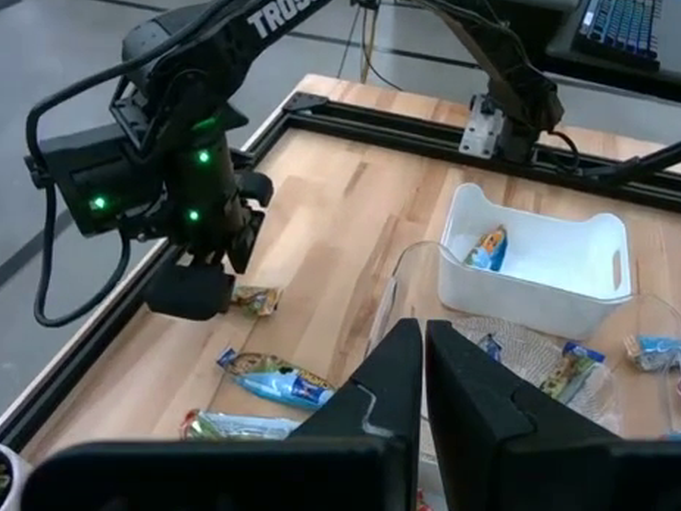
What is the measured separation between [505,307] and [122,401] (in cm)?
39.3

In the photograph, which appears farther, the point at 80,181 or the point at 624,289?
the point at 624,289

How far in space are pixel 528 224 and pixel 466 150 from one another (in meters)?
0.188

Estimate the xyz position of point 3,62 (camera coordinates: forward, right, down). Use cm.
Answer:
(277.7, -186.0, -106.9)

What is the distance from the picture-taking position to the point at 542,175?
687mm

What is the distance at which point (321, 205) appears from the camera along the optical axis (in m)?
0.658

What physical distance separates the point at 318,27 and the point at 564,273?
10.070 ft

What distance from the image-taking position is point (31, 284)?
5.553 ft

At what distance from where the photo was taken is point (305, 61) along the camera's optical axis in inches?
112.26

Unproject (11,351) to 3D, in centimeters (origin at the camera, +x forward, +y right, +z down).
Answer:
(151.1, -99.2, 28.9)

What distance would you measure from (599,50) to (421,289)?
0.612 meters

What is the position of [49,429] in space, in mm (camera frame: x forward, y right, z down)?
(451, -263, 158)

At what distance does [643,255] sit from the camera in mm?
587

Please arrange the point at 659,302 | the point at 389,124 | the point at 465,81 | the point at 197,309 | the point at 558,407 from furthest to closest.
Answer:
the point at 465,81 → the point at 389,124 → the point at 659,302 → the point at 197,309 → the point at 558,407

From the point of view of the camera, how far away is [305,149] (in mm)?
747

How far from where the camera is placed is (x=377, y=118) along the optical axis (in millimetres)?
790

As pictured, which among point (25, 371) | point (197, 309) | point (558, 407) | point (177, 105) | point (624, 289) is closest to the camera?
point (558, 407)

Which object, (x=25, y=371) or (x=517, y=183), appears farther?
(x=25, y=371)

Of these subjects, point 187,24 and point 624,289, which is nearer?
point 187,24

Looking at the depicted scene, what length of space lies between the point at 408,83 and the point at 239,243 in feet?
8.072

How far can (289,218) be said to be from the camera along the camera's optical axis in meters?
0.642

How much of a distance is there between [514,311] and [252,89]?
95.61 inches

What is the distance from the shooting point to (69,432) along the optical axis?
17.69 inches
